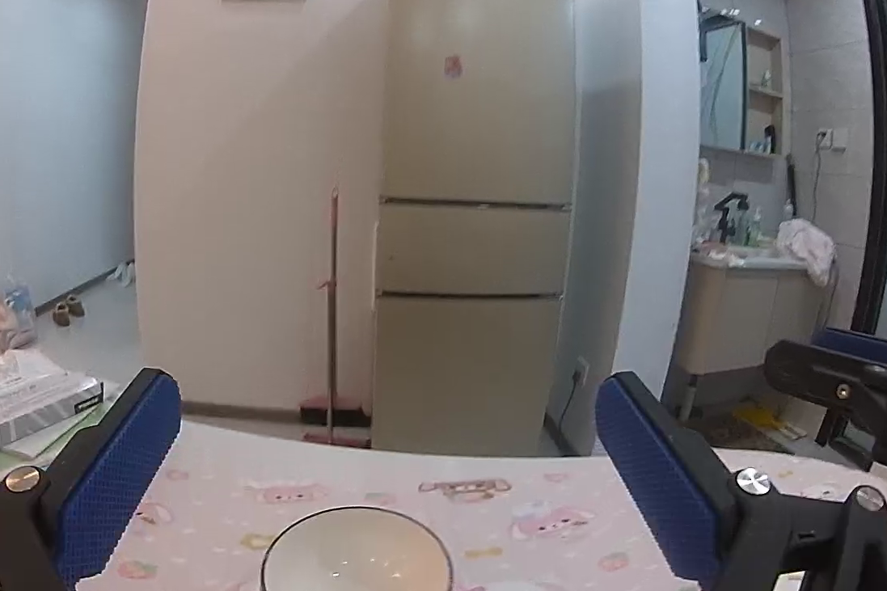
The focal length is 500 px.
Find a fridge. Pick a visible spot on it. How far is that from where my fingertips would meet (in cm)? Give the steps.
Where the fingertips would meet: at (383, 358), depth ~ 13.1 cm
Fridge: at (478, 125), depth ~ 125.1 cm
Ahead = object depth - fingertip depth = 125.1 - 13.1 = 112.0 cm
Right of the fingertips ~ 24.4 cm
Down from the fingertips ~ -30.2 cm
Total distance = sqrt(ahead**2 + right**2 + down**2) = sqrt(112.0**2 + 24.4**2 + (-30.2)**2) = 118.5 cm
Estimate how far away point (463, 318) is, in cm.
131.1
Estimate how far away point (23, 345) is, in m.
2.18
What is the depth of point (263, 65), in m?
1.69
